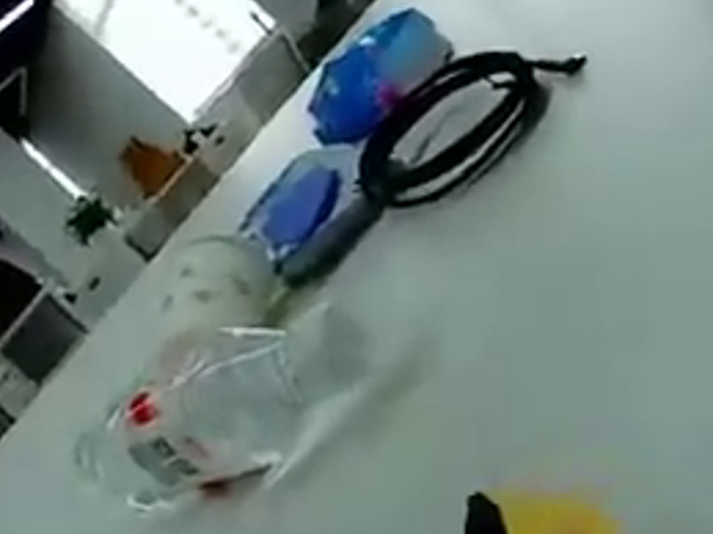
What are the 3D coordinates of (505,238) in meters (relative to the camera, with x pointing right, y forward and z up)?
(0.068, 0.260, 0.012)

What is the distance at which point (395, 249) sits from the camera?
1.104ft

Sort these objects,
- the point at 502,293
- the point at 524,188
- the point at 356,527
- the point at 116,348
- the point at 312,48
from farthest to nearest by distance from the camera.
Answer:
the point at 312,48 → the point at 116,348 → the point at 524,188 → the point at 502,293 → the point at 356,527

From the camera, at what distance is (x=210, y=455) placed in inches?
9.43

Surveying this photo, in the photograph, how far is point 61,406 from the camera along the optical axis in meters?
0.716

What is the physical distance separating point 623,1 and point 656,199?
19.8cm

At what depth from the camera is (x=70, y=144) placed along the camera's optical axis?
4769 mm

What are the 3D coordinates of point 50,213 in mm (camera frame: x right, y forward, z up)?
(-2610, 4494, 447)

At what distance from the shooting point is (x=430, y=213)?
33.8 centimetres

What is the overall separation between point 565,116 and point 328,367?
0.182 m

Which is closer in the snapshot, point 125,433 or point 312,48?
point 125,433

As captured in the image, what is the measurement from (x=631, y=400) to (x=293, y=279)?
0.298 m

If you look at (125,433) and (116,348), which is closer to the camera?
(125,433)

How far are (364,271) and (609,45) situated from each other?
19.9cm

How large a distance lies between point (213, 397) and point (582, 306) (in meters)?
0.151

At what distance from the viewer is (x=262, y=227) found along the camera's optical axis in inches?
20.75

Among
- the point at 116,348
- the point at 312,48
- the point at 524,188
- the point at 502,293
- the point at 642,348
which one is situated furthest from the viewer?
the point at 312,48

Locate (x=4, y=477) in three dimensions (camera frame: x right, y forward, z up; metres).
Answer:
(-0.460, 0.650, -0.302)

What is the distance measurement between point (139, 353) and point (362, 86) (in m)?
0.376

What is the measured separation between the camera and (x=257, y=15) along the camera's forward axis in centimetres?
334.3

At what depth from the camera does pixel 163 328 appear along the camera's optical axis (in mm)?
327

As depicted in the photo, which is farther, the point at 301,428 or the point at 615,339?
the point at 301,428

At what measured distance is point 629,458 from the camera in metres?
0.137
